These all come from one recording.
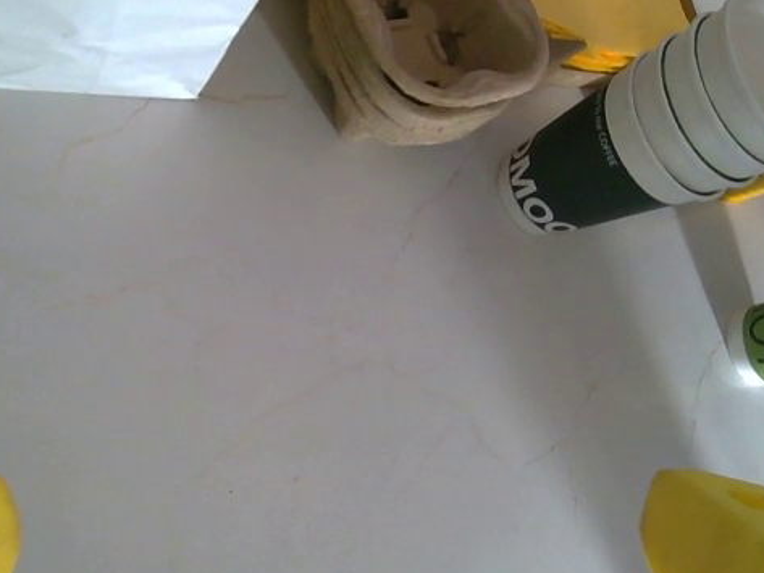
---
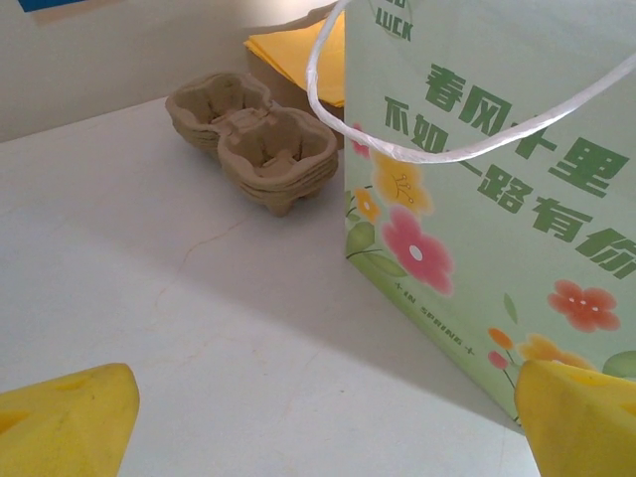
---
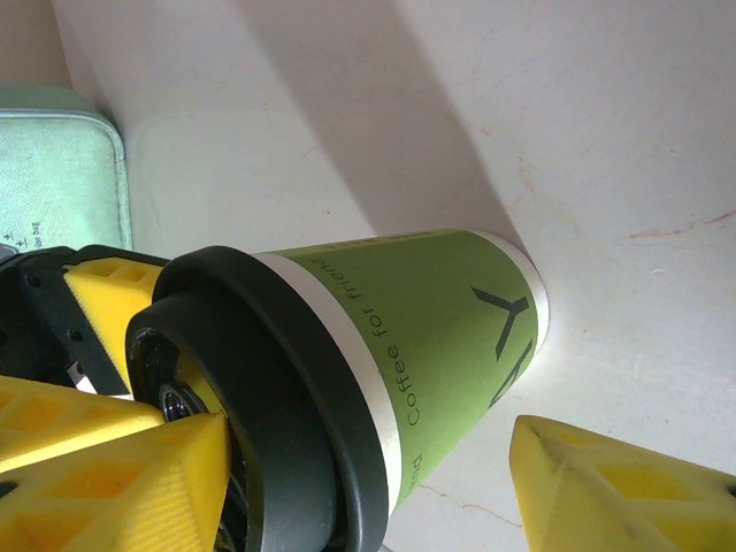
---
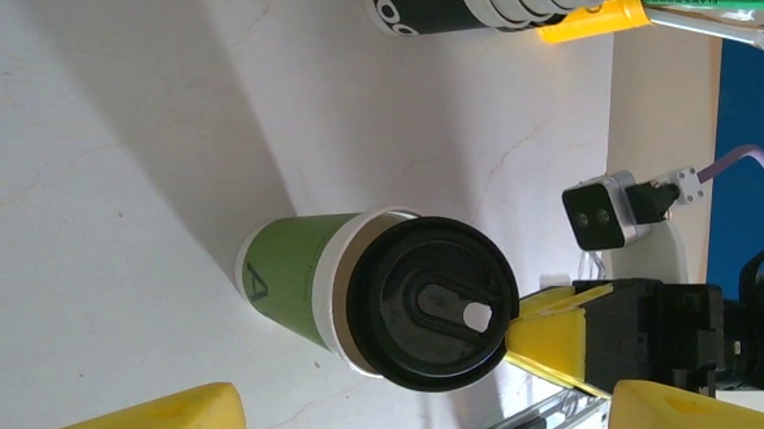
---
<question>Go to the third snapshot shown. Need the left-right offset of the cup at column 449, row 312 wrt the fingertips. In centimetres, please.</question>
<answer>Right by 2.0cm</answer>
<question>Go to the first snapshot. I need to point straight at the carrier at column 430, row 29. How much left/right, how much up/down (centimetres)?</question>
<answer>Right by 5.9cm and up by 4.0cm</answer>
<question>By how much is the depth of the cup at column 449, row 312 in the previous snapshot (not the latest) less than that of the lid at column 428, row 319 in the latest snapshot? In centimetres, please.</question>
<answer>12.1cm</answer>
